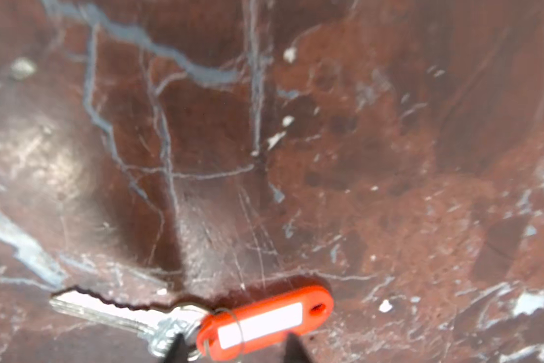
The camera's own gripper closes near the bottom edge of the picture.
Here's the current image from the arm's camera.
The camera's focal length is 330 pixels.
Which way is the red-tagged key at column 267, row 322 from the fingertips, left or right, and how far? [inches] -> Around 0.5 inches to the right.
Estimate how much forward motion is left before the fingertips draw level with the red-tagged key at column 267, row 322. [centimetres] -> Approximately 1.8 centimetres.
